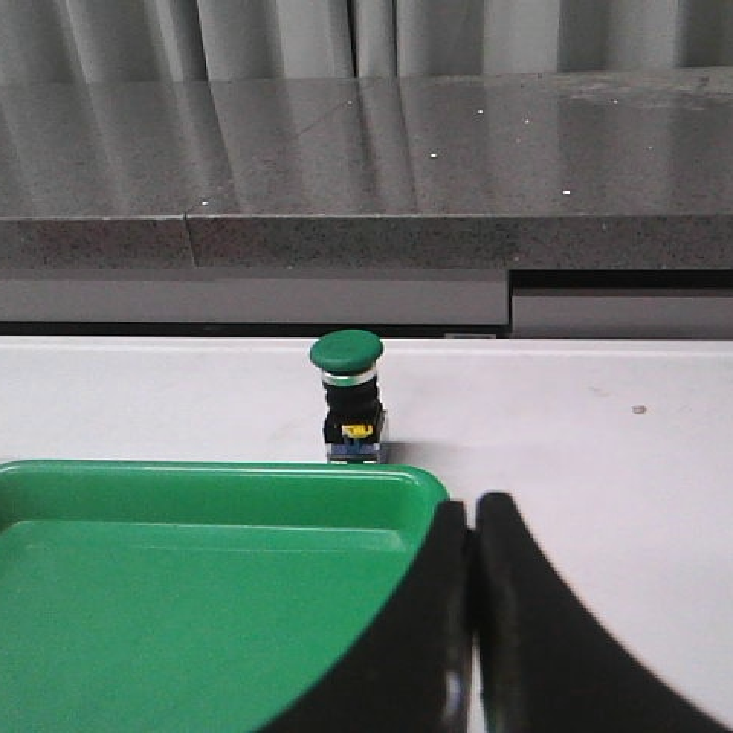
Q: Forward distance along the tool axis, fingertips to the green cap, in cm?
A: Around 26.5 cm forward.
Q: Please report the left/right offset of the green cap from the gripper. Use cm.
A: Probably 6.9 cm left.
